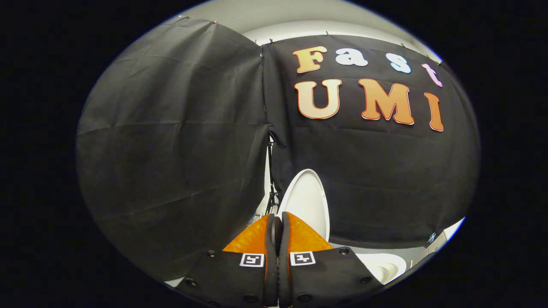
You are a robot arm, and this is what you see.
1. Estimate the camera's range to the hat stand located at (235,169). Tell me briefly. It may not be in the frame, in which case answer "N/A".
N/A
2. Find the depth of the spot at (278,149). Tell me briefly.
Looks like 124.6 cm.
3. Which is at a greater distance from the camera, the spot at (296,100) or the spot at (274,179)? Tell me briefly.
The spot at (274,179) is more distant.
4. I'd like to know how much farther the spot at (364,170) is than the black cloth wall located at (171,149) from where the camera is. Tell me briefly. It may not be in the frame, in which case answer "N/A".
About 35.6 cm further away.
